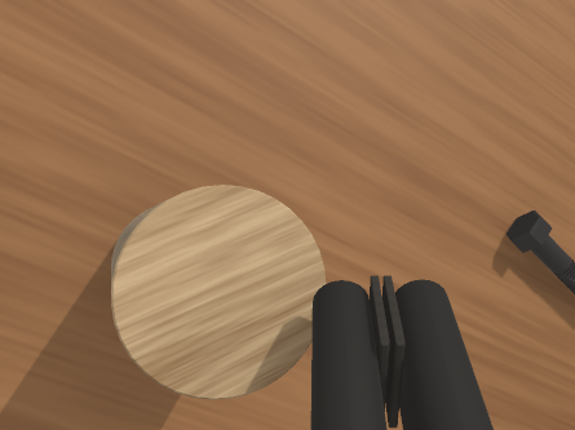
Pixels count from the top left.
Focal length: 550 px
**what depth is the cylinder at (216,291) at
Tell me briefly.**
Roughly 91 millimeters from the viewpoint.

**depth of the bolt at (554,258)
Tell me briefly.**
It's 179 millimeters away.

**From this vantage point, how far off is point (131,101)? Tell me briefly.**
Roughly 149 millimeters.

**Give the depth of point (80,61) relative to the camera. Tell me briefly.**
The camera is 146 millimeters from point (80,61).

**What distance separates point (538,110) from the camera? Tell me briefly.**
Roughly 190 millimeters from the viewpoint.

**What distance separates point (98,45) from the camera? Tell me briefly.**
147 millimeters or so.

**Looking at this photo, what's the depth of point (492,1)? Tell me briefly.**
Depth: 185 millimeters.

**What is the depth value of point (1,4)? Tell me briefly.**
Approximately 141 millimeters.

